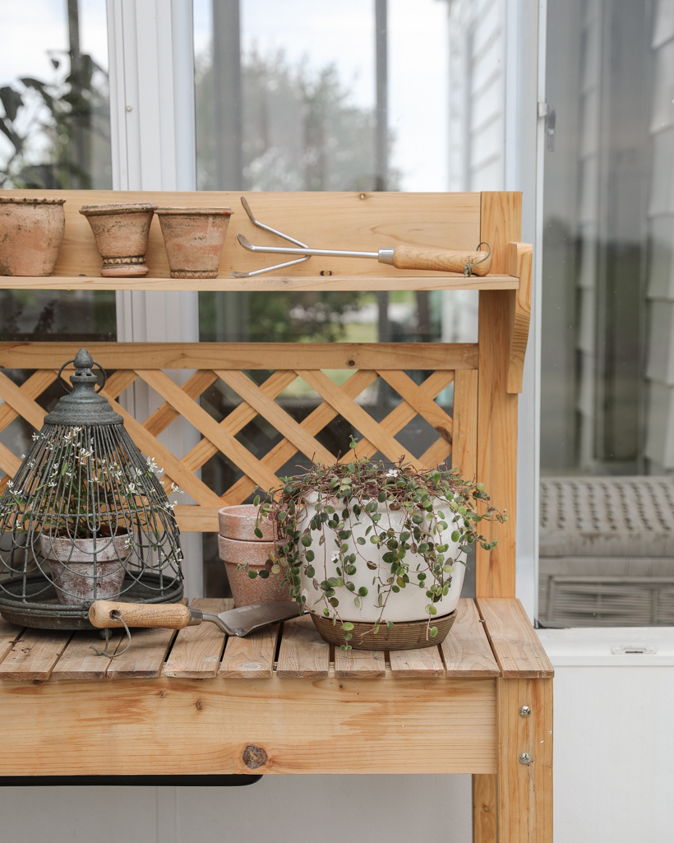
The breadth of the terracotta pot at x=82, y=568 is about 10 cm.
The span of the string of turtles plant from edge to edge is 29 cm.
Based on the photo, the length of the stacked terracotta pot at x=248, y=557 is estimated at 13 cm.
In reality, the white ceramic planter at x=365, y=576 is 19 cm wide.
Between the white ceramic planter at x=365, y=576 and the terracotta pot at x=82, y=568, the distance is 35 cm.
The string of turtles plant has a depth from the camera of 143 cm.
